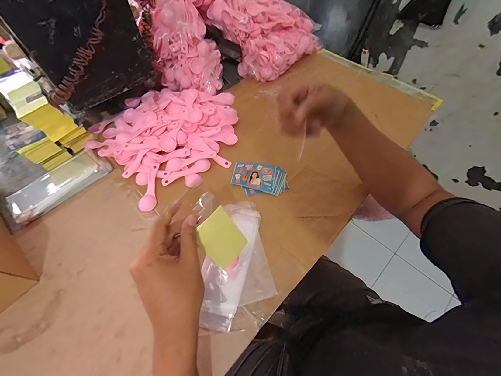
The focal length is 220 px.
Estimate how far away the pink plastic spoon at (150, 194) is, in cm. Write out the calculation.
Edge pixels: (159, 164), (143, 212)
True size across the line of sight ~ 10.8 cm
Apparent size = sqrt((159 - 143)**2 + (212 - 164)**2) = 51 px
Distance from the camera = focal length * true size / apparent size = 220 * 10.8 / 51 = 46.6 cm
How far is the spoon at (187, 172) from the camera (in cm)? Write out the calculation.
Edge pixels: (163, 185), (210, 163)
True size across the line of sight ~ 11.6 cm
Apparent size = sqrt((210 - 163)**2 + (185 - 163)**2) = 52 px
Distance from the camera = focal length * true size / apparent size = 220 * 11.6 / 52 = 49.1 cm
